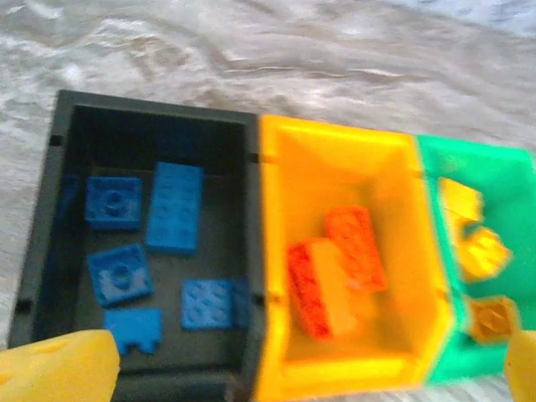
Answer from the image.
Determine the distance from the yellow-orange bin at (x=318, y=166) to the square blue lego at (x=119, y=275).
A: 34cm B: 16cm
B
How long is the yellow-orange bin in reality?
A: 18cm B: 9cm
A
